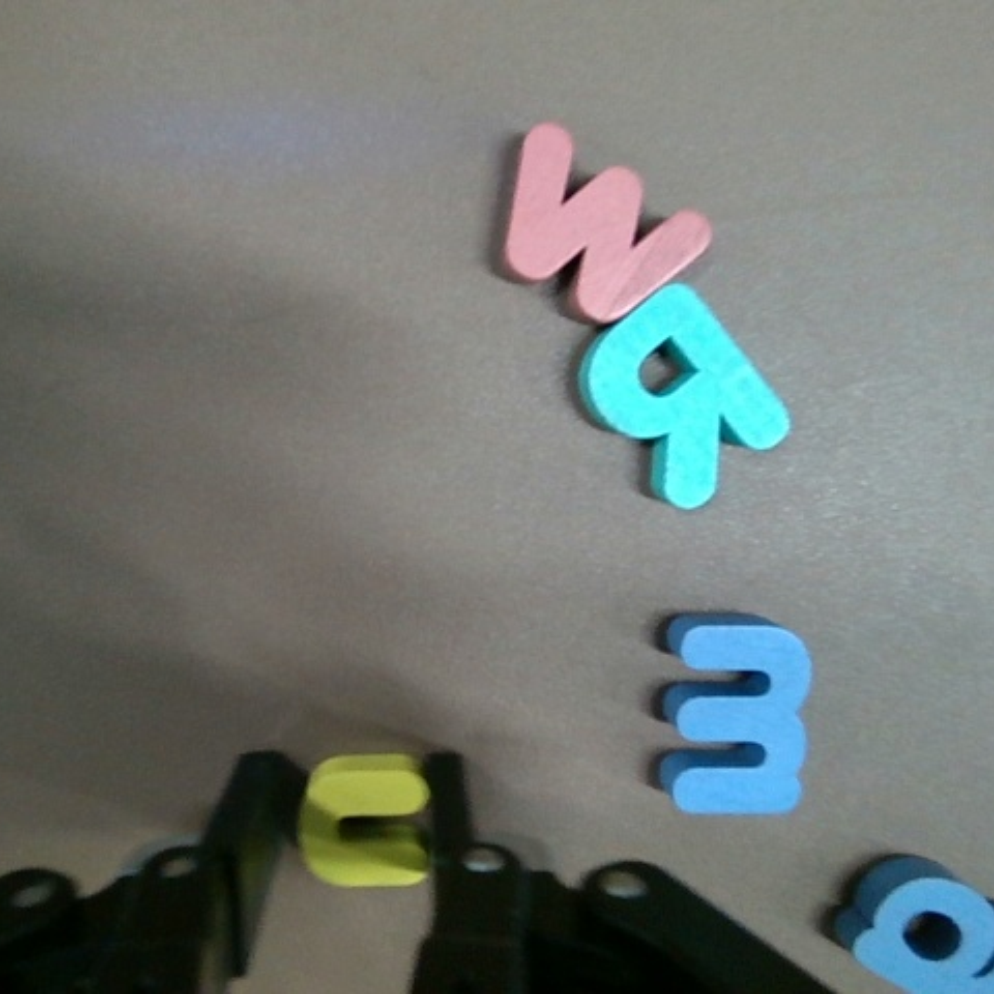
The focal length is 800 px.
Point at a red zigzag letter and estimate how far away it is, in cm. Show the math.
Position in the image: (556, 226)
Endpoints: (516, 187), (666, 282)
Apparent span = sqrt((666 - 516)^2 + (282 - 187)^2) = 178 px
Real span: about 3.0 cm
Distance from the camera = focal length * real span / apparent span = 800 * 3.0 / 178 = 13.5 cm
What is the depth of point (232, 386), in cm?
14.8
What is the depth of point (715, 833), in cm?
15.7
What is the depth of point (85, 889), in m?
0.162
